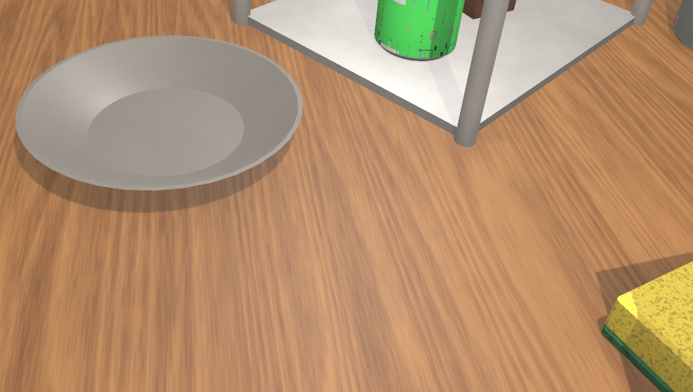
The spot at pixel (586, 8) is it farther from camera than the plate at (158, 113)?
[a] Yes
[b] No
a
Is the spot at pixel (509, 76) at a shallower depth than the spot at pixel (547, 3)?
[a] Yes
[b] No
a
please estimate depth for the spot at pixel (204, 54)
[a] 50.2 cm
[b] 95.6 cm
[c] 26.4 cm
a
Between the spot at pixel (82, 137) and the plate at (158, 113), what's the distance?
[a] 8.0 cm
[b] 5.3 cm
b
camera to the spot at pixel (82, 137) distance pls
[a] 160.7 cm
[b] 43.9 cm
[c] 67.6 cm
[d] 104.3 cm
b
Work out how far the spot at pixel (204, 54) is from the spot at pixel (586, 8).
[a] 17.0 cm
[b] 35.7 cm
b
